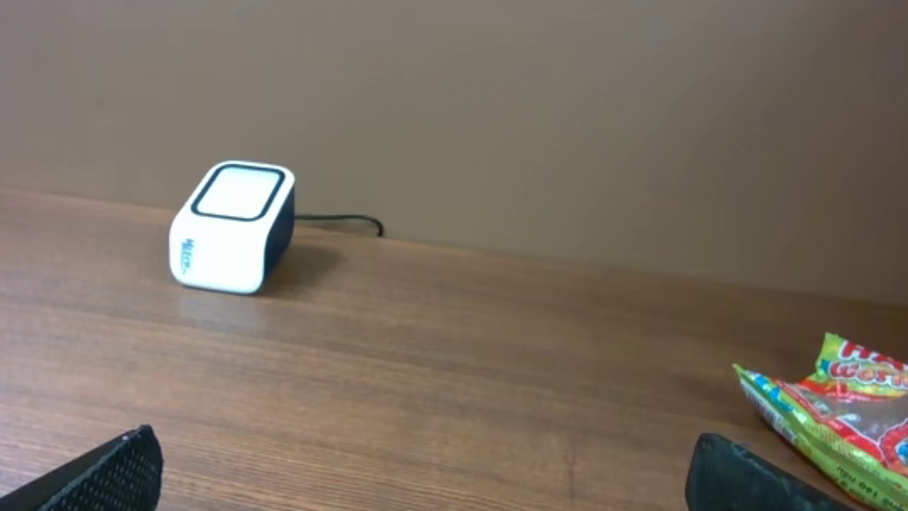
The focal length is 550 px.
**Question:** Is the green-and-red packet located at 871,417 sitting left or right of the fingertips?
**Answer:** Right.

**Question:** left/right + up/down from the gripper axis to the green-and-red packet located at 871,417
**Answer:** 0.291 metres right / 0.172 metres down.

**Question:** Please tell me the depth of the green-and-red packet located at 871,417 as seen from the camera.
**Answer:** 0.355 metres.

